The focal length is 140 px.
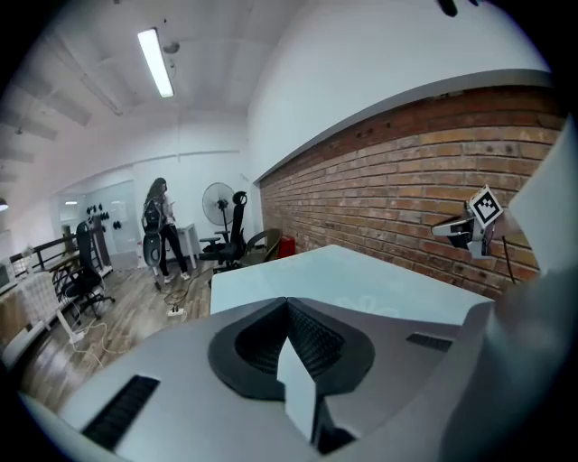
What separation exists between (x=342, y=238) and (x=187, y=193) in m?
2.845

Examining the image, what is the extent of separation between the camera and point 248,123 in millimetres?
2418

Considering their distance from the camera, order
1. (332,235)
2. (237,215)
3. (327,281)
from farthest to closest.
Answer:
(237,215) → (332,235) → (327,281)

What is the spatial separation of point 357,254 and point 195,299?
1.777 m

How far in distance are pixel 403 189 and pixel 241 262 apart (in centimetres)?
151.2

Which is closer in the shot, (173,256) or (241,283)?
(241,283)

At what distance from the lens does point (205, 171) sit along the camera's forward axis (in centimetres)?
237.4

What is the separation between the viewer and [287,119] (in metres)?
1.084

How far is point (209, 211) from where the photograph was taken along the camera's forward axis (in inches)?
94.41

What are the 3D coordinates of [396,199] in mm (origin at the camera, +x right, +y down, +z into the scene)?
(547, -157, 571)

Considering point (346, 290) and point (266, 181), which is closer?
point (346, 290)

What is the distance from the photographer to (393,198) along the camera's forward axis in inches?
22.99

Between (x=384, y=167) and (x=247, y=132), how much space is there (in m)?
3.000

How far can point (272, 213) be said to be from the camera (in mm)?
2301

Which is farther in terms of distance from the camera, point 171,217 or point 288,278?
point 171,217

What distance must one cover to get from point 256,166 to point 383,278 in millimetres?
2467

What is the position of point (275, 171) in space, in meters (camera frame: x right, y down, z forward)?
(-0.163, -0.874, 1.911)

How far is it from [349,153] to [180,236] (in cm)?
309.7

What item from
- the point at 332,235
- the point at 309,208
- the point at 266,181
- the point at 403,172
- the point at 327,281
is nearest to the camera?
the point at 327,281

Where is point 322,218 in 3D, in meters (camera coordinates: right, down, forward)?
(0.303, -0.105, 1.129)

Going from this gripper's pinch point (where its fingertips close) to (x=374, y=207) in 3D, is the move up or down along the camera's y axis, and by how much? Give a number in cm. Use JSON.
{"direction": "up", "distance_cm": 19.1}

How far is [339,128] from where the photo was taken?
69.6 cm

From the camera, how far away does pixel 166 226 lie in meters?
1.568

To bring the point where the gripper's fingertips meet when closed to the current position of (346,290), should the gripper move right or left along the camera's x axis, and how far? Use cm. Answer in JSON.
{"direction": "right", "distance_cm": 16.4}

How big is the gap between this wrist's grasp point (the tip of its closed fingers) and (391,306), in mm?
322

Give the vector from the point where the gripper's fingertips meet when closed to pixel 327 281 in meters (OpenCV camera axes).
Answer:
(0.121, 0.107, 0.303)

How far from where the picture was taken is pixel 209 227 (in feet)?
8.526
